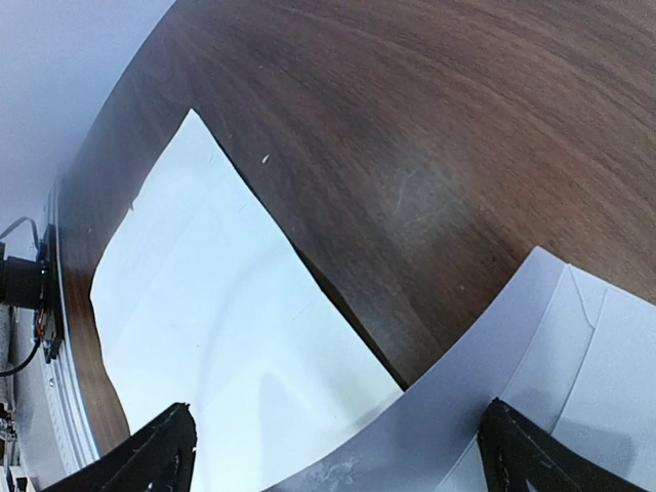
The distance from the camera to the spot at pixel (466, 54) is 5 inches.
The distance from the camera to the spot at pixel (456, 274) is 4 inches.
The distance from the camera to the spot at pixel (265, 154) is 7 inches.
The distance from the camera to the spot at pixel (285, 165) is 6 inches.
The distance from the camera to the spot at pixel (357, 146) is 6 inches.
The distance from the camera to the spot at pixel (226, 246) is 7 inches.
